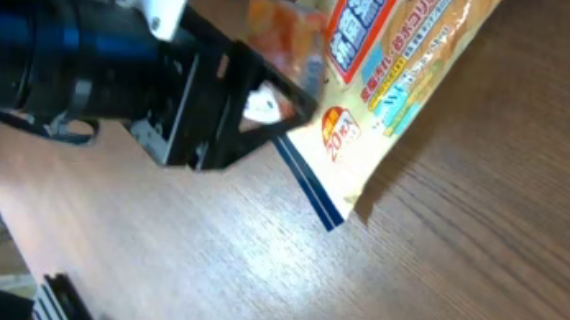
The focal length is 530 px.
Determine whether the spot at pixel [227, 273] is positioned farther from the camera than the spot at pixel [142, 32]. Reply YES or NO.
YES
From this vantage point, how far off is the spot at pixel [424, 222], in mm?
Approximately 297 millimeters.
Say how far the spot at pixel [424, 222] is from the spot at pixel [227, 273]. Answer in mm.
roughly 195 millimeters
